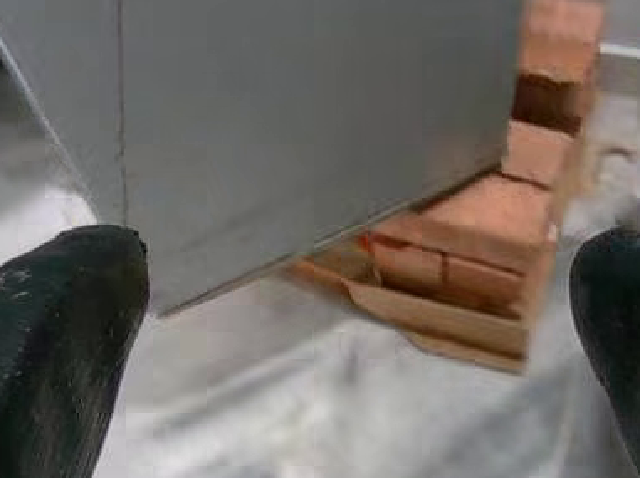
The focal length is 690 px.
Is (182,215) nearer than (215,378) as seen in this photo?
Yes

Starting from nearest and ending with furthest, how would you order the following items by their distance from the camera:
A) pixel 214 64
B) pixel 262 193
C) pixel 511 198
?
pixel 214 64
pixel 262 193
pixel 511 198

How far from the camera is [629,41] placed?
105.6 centimetres

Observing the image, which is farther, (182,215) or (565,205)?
(565,205)

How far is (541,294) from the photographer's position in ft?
2.941

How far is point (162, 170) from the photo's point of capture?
1.803 feet

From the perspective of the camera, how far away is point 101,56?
46.3 centimetres

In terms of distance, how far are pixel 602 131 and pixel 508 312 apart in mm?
412

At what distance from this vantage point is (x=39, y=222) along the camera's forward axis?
113.7cm

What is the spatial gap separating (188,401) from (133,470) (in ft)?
0.347

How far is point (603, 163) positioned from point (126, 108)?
31.26 inches

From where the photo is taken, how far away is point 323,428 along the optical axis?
854 millimetres

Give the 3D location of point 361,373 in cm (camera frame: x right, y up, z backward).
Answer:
(5.4, -17.3, -88.9)

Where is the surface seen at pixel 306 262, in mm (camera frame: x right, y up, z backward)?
(-19, -32, -942)

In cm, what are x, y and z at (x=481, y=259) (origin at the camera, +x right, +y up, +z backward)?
(18.6, -2.3, -79.1)

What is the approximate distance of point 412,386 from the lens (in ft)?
2.853

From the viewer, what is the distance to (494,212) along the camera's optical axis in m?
0.769

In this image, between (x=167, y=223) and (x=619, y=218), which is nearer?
(x=167, y=223)

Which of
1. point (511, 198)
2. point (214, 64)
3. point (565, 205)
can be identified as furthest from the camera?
point (565, 205)

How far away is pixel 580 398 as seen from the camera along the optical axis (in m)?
0.836

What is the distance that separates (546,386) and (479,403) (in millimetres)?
86

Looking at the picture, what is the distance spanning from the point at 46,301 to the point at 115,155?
18.48 inches

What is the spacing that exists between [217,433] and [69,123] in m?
0.506
